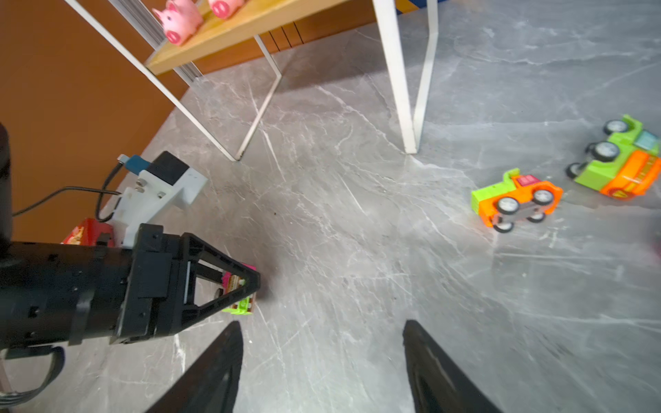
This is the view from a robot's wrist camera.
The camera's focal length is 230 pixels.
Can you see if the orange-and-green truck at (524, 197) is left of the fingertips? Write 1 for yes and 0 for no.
0

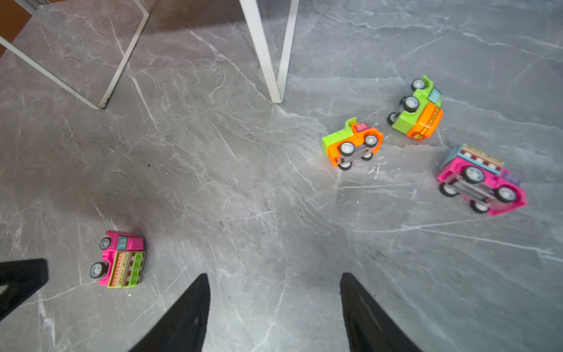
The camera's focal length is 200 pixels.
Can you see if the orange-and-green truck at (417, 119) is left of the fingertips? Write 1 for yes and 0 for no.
0

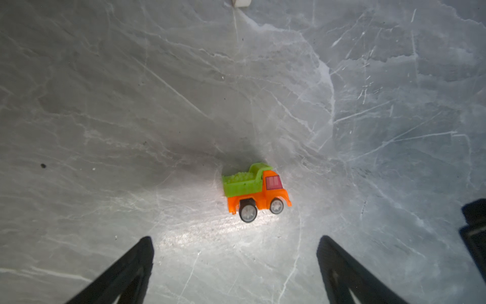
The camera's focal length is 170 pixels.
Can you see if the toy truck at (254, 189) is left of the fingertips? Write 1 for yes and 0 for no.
0

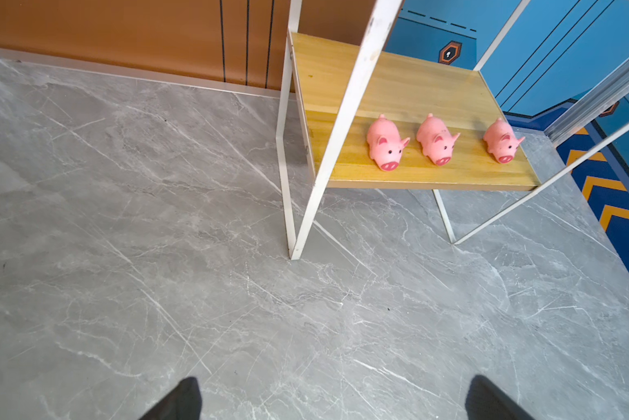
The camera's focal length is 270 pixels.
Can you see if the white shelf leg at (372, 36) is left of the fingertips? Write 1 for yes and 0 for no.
0

